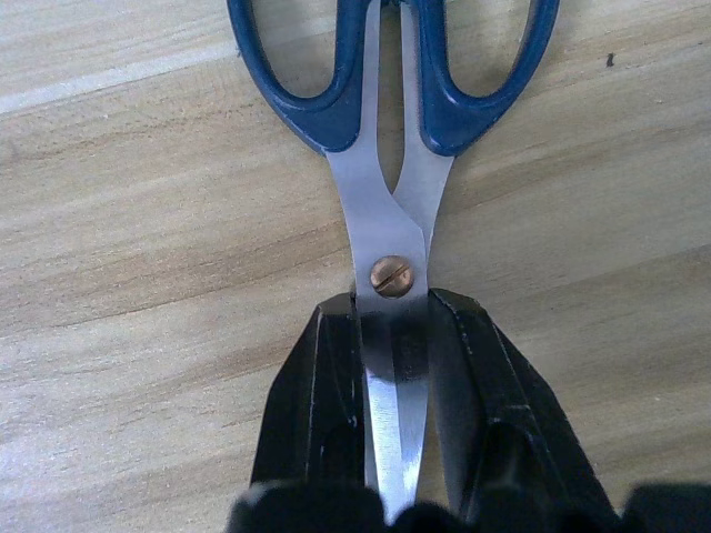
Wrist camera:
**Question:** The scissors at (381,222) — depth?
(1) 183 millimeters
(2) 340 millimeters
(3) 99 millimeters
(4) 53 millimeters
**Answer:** 3

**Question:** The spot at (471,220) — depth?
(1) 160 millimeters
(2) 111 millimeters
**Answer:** 2

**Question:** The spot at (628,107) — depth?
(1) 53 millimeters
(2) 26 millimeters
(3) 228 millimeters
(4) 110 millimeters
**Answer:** 4

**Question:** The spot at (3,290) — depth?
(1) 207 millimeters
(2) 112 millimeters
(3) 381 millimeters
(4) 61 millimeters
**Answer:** 2

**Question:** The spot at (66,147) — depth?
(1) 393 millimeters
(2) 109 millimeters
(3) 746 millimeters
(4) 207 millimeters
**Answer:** 2

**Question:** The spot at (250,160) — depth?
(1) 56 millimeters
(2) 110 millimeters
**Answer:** 2

